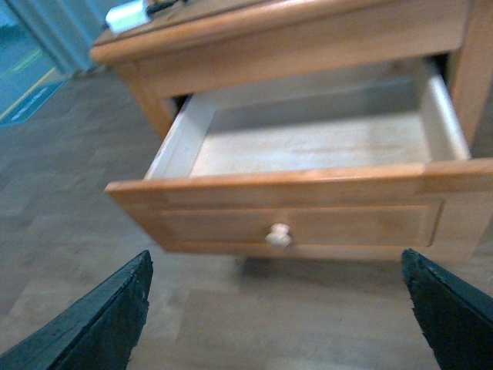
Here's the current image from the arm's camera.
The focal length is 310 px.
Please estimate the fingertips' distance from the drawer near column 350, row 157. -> 33 cm
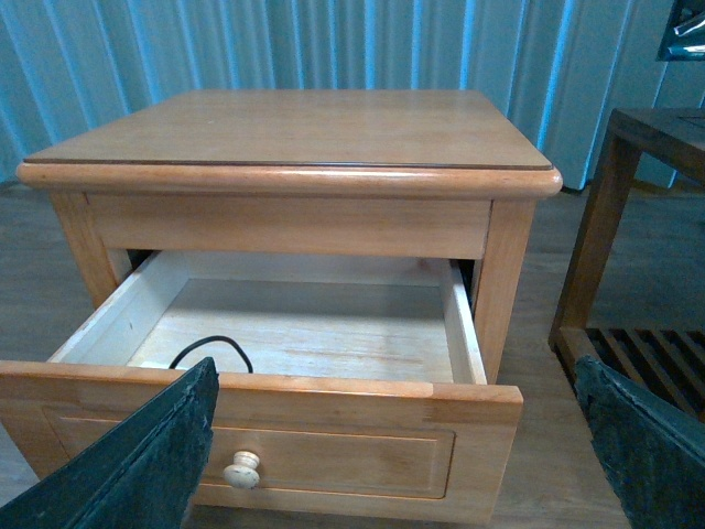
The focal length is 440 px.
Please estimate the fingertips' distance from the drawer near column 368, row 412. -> 19 cm
